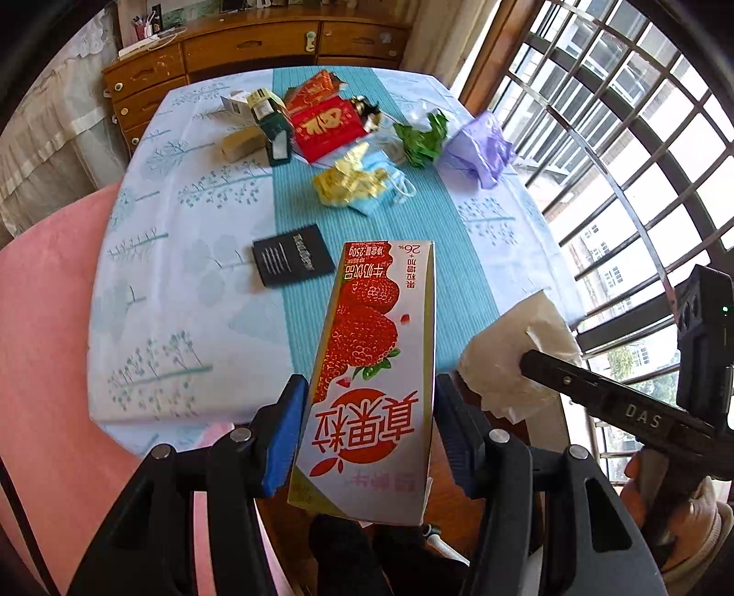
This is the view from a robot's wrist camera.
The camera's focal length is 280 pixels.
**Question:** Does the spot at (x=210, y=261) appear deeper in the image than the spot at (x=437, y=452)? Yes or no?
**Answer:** no

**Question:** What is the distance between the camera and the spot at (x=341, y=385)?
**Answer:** approximately 4.3 in

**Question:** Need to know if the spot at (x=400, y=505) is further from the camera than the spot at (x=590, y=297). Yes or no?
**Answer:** no

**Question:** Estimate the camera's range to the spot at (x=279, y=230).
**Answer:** approximately 11.2 in

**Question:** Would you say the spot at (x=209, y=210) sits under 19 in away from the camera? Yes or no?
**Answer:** yes

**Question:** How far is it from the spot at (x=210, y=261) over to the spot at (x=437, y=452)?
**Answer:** approximately 35.1 in

